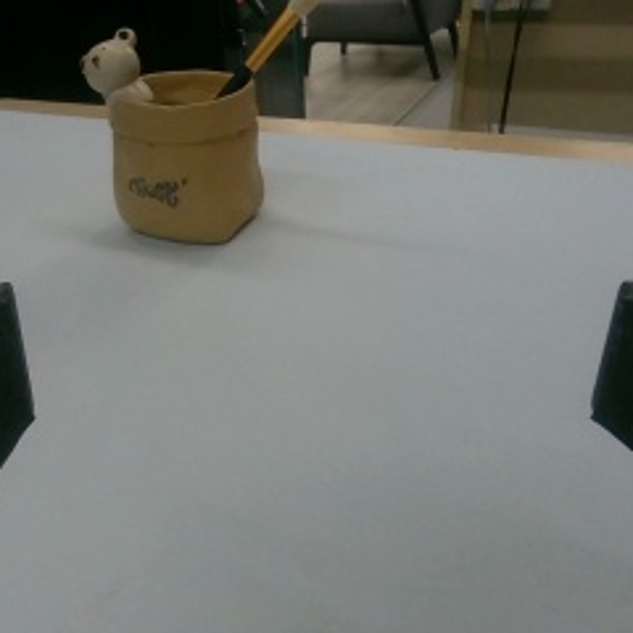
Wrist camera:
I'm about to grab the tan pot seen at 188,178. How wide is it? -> about 7.7 cm
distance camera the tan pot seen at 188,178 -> about 29.3 cm
